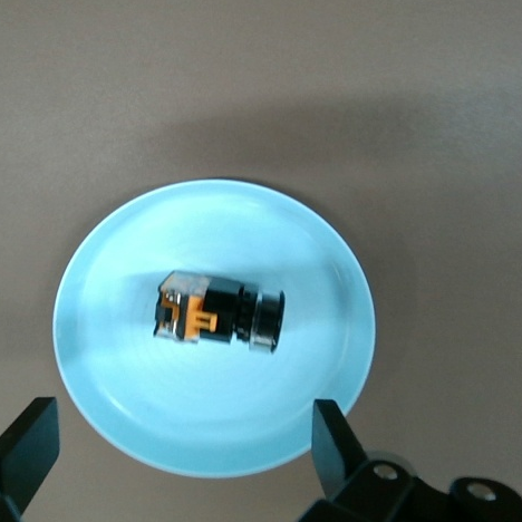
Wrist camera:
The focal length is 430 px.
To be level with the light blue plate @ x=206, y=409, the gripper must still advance 11.0 centimeters.
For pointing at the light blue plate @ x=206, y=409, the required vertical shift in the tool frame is down.
